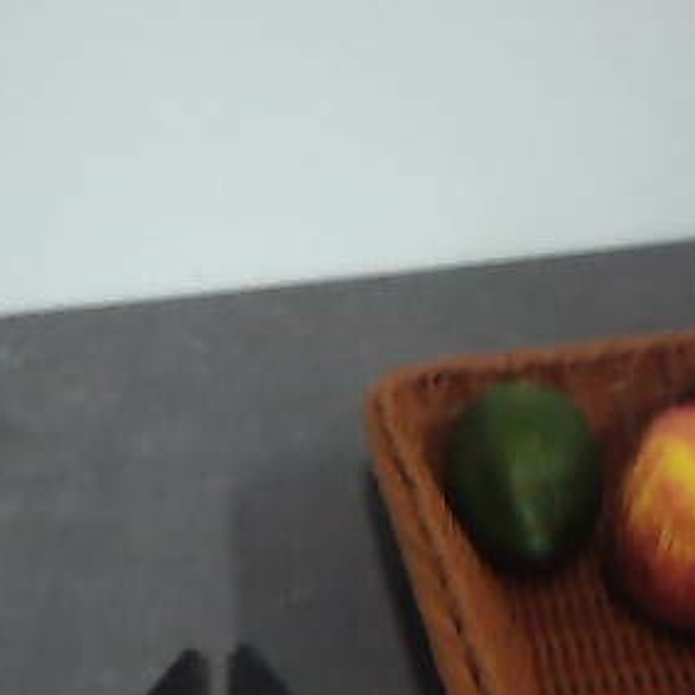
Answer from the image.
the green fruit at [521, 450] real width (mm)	53
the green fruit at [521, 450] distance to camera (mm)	394
